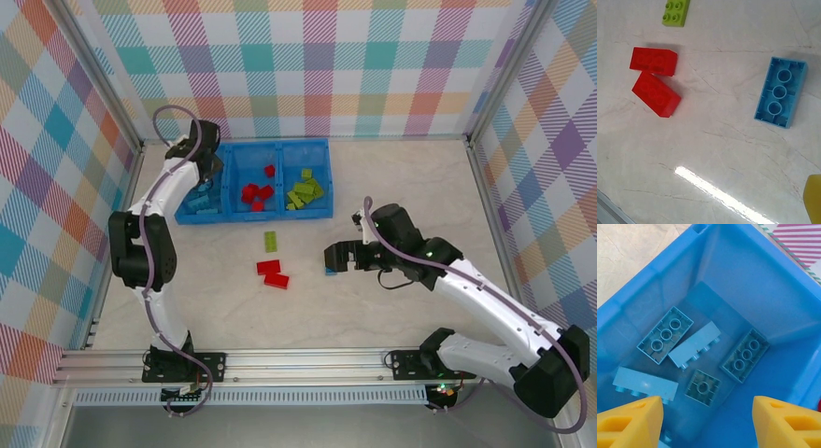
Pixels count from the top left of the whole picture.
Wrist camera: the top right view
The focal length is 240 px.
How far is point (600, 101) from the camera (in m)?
0.40
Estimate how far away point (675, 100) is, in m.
0.30
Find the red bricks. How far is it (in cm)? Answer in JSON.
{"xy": [654, 62], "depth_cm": 31.6}
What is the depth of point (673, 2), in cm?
32.6
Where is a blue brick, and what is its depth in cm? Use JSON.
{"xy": [781, 92], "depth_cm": 22.8}
